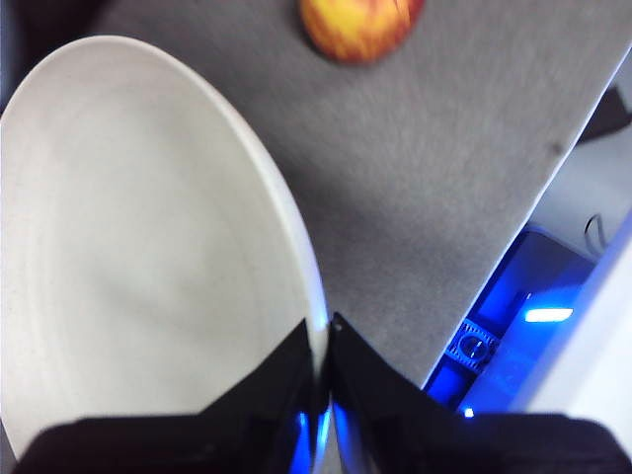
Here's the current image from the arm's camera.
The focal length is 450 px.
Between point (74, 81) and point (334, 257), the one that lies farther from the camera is point (334, 257).
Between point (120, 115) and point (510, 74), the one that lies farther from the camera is point (510, 74).
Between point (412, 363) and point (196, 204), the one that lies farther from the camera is point (412, 363).
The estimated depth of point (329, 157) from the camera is 282 millimetres.
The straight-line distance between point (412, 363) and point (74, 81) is 219 millimetres.
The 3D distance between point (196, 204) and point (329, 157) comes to 133 millimetres.
